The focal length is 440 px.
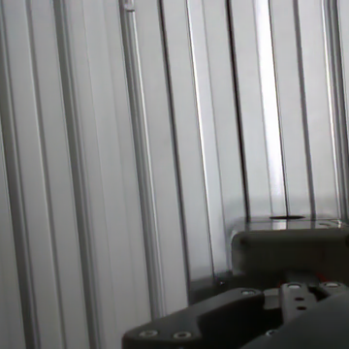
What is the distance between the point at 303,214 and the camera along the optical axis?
0.290 meters

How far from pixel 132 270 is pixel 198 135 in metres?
0.103

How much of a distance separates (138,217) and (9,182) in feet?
0.298

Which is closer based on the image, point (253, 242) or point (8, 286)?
point (253, 242)

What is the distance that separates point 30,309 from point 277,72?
9.22 inches

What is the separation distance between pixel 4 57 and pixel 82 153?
0.271 feet

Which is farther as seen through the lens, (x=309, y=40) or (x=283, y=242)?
(x=309, y=40)

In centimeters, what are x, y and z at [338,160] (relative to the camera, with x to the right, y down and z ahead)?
(11.0, -1.0, 28.5)

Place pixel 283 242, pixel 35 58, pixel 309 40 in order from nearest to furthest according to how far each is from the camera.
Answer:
1. pixel 283 242
2. pixel 309 40
3. pixel 35 58

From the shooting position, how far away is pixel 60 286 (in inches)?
12.31

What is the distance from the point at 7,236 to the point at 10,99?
9.3 cm

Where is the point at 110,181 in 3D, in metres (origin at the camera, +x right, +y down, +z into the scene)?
(-0.043, 0.005, 0.306)

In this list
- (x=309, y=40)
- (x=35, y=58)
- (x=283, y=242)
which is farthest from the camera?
(x=35, y=58)

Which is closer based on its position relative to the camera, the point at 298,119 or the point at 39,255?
the point at 298,119

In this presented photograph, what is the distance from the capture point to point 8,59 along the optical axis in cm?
31.2

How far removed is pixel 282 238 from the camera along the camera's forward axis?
0.228 meters

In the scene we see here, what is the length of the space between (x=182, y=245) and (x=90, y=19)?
0.164 metres

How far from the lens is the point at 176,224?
0.988ft

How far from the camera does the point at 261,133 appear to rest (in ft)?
0.957

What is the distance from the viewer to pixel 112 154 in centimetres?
30.5

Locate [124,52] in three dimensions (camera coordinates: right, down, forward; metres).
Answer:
(-0.033, -0.082, 0.302)

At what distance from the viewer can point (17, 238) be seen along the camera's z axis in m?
0.315

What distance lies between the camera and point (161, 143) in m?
0.301
